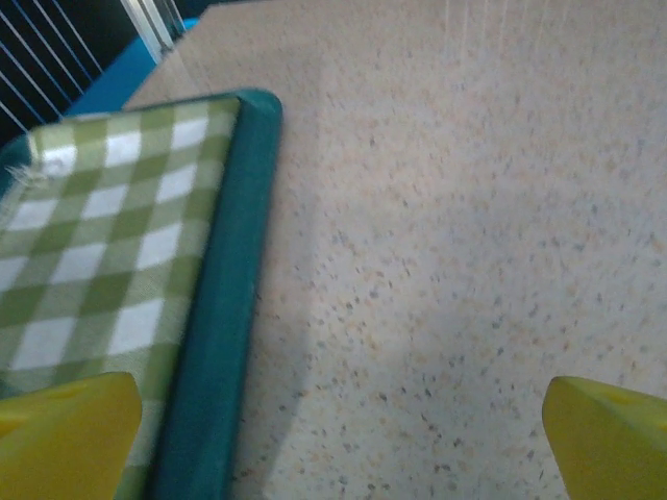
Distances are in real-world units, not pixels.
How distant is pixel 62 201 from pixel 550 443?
11.54 inches

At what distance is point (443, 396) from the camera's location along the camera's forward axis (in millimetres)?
152

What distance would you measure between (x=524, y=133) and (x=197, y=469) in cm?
23.3

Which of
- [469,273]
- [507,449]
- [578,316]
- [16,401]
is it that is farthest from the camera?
[469,273]

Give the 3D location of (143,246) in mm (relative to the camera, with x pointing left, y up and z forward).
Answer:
(103, 2, 219)

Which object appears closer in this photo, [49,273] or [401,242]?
[401,242]

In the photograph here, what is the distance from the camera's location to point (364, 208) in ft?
0.718

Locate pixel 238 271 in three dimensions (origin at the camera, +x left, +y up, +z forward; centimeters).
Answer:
(4.7, -1.1, 20.2)

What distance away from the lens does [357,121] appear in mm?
269

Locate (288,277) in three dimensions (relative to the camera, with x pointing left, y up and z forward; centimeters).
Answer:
(2.2, -1.4, 20.0)

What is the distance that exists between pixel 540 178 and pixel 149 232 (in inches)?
8.34

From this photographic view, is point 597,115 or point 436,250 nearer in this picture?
point 436,250

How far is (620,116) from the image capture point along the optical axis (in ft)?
0.744

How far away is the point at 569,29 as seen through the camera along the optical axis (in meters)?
0.290

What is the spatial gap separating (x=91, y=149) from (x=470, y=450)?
11.72 inches

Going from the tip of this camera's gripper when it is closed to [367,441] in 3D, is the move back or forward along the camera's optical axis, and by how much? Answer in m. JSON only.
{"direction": "forward", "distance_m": 0.054}

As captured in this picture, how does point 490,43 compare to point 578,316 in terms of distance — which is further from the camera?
point 490,43

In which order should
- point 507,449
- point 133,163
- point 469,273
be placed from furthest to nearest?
point 133,163 → point 469,273 → point 507,449

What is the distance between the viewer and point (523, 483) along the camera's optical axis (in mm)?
131

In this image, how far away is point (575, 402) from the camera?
0.082 meters

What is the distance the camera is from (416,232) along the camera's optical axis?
0.664 ft

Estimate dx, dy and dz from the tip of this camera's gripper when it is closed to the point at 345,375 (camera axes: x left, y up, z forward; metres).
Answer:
(-0.004, -0.017, 0.071)

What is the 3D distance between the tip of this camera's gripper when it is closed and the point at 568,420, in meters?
0.049

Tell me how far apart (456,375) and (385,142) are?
150 mm

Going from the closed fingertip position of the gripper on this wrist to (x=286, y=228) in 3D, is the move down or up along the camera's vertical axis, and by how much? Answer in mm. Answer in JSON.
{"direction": "up", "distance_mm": 45}

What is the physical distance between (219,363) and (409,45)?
277 mm

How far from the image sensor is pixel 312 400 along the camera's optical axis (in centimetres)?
16.1
